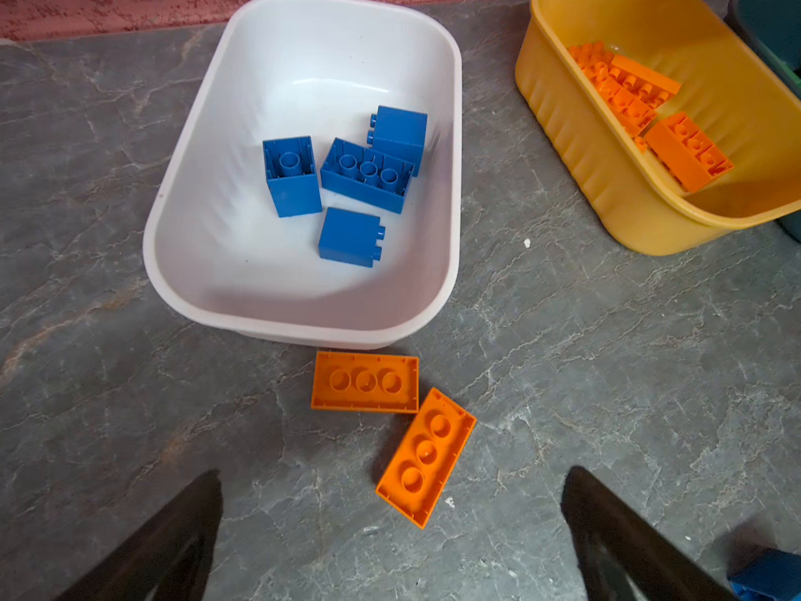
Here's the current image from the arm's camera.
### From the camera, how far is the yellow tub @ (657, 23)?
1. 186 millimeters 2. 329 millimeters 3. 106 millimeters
2

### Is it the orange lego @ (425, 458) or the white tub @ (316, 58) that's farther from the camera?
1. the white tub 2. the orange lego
1

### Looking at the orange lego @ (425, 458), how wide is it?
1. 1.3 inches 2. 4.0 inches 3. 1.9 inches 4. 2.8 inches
1

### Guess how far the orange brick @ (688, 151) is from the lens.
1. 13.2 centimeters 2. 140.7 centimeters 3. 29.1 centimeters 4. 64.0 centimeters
3

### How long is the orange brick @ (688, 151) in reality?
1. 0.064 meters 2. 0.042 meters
1

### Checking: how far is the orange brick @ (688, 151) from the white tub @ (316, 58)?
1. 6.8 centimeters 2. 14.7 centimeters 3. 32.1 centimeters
3

